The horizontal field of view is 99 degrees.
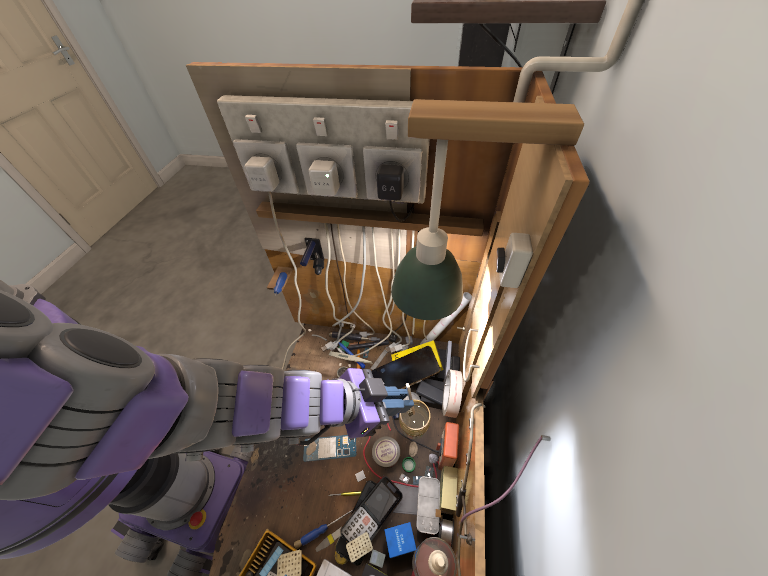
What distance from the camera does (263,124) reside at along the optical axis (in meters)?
0.468

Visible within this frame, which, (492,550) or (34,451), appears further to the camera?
(492,550)

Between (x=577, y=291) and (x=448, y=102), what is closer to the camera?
(x=448, y=102)

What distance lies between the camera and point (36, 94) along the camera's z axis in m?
1.934

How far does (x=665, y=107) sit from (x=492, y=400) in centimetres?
65.4

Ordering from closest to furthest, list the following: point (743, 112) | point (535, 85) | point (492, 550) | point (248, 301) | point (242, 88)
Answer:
point (743, 112) → point (535, 85) → point (242, 88) → point (492, 550) → point (248, 301)

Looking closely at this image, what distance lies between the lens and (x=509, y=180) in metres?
0.447

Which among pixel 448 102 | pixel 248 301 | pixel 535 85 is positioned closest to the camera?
pixel 448 102

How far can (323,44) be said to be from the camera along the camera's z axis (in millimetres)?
2175

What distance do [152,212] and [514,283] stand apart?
3.075 metres

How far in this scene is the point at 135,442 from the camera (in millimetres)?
247

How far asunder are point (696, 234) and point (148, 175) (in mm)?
3450

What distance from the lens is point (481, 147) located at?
18.31 inches

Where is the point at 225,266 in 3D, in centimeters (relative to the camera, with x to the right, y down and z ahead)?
(-105.4, -14.3, 216.6)

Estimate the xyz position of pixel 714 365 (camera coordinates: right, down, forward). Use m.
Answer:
(0.202, 0.047, 0.199)

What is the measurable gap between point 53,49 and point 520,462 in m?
3.200

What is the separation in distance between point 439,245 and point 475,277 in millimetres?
316

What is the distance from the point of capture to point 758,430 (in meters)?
0.169

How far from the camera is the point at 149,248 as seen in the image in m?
2.311

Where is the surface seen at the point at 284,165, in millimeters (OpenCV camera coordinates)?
(-153, -189, 502)

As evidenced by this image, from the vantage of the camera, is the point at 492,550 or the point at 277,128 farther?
the point at 492,550

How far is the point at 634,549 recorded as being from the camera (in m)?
0.249

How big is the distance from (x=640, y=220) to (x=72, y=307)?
2713 mm
